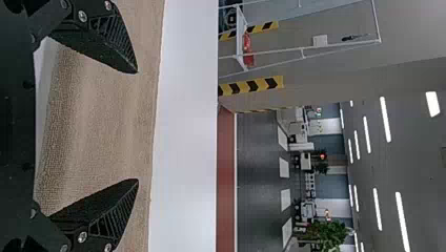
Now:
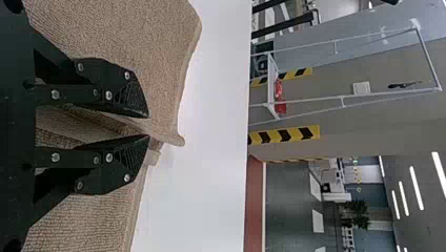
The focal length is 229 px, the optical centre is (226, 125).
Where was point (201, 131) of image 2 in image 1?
[186, 56]
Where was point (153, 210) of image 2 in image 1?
[163, 95]
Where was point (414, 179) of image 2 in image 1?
[366, 127]
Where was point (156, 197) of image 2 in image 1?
[164, 89]
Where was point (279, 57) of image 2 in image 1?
[247, 10]
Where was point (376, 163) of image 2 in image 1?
[337, 116]
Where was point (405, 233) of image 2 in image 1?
[355, 174]
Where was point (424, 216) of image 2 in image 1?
[370, 158]
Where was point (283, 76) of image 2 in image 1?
[251, 29]
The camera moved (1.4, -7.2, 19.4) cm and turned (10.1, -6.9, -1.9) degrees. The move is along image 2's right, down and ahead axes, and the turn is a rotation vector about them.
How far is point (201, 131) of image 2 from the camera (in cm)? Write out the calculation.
Same point in image 1: (186, 56)
Lens distortion: small
Without the rotation = (186, 56) rotated by (-10.1, 6.9, 1.9) degrees = (216, 98)
Shift in y = 98 - 131 = -33 px
Pixels from centre = 98 - 125 = -27 px
Depth = (focal length * move down - pixels from centre * move ahead) / shift = (229 * (-7.2) - (-27) * 19.4) / (-33) = (-1648.8 - (-523.8)) / (-33) = -1125 / (-33) = 34.1 cm
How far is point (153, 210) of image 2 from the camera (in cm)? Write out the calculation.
Same point in image 1: (163, 95)
Lens distortion: small
Without the rotation = (163, 95) rotated by (-10.1, 6.9, 1.9) degrees = (193, 134)
Shift in y = 134 - 210 = -76 px
Pixels from centre = 134 - 125 = 9 px
Depth = (focal length * move down - pixels from centre * move ahead) / shift = (229 * (-7.2) - 9 * 19.4) / (-76) = (-1648.8 - 174.6) / (-76) = -1823.4 / (-76) = 24.0 cm
